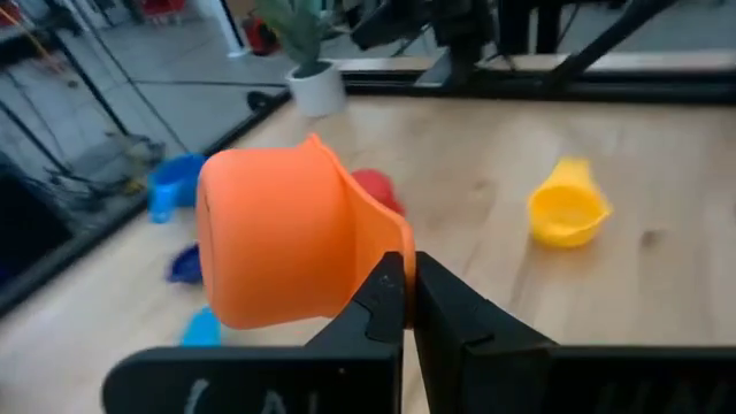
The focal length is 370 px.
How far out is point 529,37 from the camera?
2.913 ft

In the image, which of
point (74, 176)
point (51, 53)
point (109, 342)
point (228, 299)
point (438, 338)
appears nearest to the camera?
point (438, 338)

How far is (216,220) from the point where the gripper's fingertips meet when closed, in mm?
70

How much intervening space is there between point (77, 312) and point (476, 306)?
1.766 ft

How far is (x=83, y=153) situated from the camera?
9.357 feet

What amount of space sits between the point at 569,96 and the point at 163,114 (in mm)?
3781

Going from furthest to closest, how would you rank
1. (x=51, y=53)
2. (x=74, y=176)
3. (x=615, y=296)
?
(x=74, y=176)
(x=51, y=53)
(x=615, y=296)

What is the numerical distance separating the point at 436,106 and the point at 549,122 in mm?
187

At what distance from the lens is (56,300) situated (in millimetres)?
470

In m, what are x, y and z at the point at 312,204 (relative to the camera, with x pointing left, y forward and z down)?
(0.022, 0.140, -0.003)

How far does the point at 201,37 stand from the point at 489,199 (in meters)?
5.864

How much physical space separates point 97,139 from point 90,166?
1.374 ft

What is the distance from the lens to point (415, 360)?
1.004 feet

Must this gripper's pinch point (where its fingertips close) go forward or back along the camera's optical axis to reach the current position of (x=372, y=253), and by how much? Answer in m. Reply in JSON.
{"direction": "forward", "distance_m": 0.020}

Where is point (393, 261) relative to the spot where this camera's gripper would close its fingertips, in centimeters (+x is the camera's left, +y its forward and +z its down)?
(0.4, -1.1, -0.6)

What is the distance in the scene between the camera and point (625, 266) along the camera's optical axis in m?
0.327

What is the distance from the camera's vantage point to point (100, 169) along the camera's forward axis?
2686 millimetres

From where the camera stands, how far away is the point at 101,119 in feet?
9.919

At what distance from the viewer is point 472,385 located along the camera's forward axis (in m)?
0.056

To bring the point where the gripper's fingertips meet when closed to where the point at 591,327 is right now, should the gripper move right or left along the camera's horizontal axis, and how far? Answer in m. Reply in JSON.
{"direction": "right", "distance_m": 0.165}

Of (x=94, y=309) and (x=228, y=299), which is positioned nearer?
(x=228, y=299)

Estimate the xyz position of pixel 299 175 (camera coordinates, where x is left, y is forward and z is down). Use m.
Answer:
(0.028, 0.146, -0.014)

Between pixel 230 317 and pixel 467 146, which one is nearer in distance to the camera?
pixel 230 317

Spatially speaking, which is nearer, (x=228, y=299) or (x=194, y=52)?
(x=228, y=299)

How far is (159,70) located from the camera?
4575mm

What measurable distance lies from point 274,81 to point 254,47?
0.970 metres

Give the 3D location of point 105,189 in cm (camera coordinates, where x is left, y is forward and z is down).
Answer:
(181.4, 252.0, -14.8)
